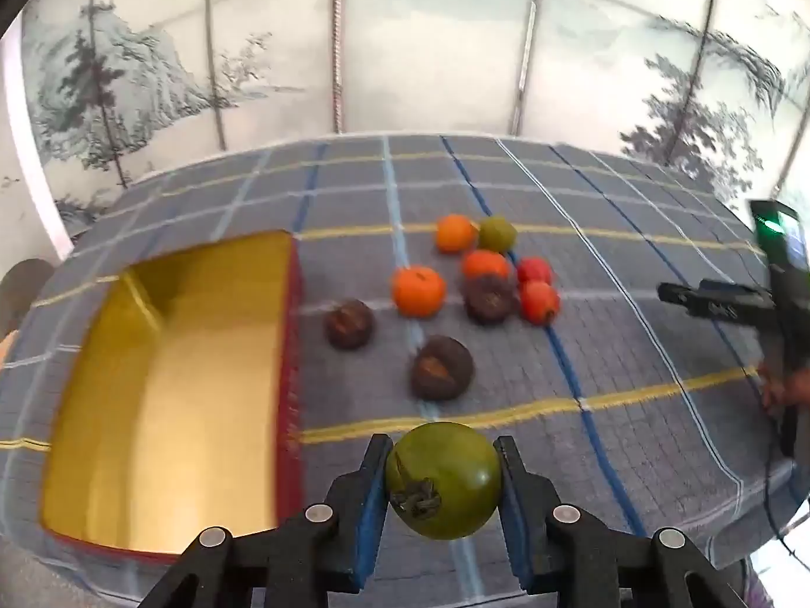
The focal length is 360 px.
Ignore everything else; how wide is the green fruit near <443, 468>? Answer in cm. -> Around 3.3 cm across.
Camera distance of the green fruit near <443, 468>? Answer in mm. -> 94 mm.
